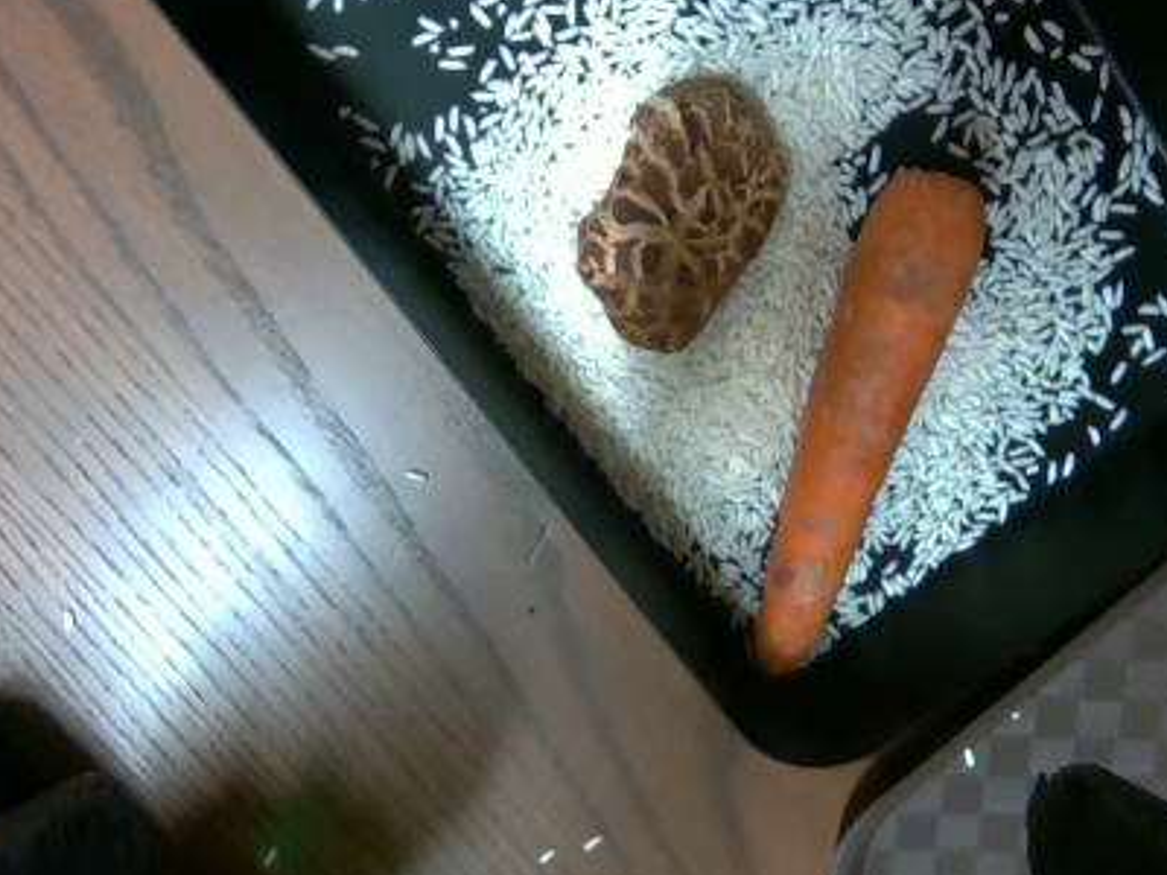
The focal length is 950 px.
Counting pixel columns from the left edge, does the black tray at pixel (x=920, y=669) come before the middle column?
no
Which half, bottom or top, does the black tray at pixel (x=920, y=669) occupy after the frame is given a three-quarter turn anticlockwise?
bottom
